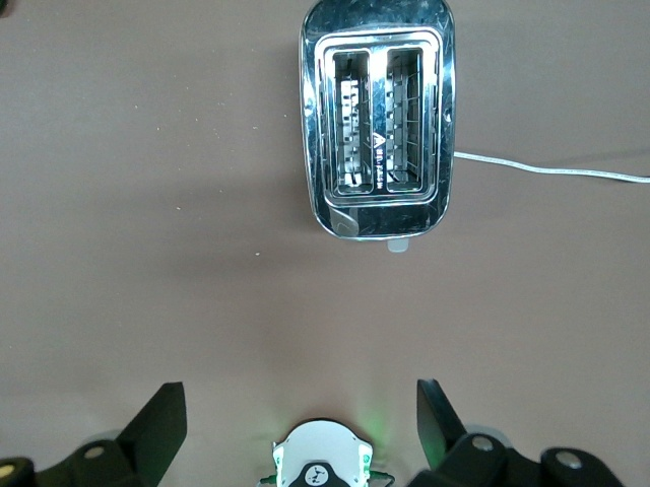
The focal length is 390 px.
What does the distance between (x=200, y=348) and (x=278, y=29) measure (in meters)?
0.525

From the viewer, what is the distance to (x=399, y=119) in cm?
45.7

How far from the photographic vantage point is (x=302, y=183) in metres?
0.595

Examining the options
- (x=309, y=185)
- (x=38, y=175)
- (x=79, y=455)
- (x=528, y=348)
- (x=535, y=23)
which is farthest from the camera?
(x=528, y=348)

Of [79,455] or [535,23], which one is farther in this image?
[535,23]

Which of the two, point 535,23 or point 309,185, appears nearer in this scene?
point 309,185

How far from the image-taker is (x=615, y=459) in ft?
2.409

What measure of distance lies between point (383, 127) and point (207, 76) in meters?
0.298

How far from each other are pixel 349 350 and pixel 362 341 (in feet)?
0.091

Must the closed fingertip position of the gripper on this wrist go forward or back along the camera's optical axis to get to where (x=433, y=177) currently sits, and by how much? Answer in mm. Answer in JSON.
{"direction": "forward", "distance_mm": 250}

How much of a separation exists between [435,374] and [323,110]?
20.07 inches

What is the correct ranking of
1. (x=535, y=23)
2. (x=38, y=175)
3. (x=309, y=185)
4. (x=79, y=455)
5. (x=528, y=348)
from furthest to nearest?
(x=528, y=348) > (x=38, y=175) > (x=535, y=23) > (x=309, y=185) > (x=79, y=455)

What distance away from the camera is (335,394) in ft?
2.327

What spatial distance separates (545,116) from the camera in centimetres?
55.6

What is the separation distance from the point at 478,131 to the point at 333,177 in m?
0.277

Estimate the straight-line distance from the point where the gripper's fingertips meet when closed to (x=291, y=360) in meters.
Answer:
0.549

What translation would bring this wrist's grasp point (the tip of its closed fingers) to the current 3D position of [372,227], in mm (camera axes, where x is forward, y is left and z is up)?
(263, -59, 79)

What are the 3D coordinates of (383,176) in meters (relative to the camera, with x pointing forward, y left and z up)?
(0.417, -0.059, 0.073)

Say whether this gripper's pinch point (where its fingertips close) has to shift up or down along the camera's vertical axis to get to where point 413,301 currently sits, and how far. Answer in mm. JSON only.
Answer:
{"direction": "down", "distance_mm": 34}

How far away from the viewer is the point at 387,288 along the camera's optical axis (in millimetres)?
644

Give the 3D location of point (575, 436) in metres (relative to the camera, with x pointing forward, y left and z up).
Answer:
(0.722, -0.460, -0.356)

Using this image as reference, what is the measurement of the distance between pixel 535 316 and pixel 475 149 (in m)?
0.299

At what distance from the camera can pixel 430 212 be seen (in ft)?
1.381

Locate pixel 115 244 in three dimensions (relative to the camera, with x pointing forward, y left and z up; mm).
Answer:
(634, 344, 2)

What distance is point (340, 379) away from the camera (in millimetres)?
700

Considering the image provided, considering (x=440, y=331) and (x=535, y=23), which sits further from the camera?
(x=440, y=331)

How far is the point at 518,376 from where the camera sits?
68.7 cm
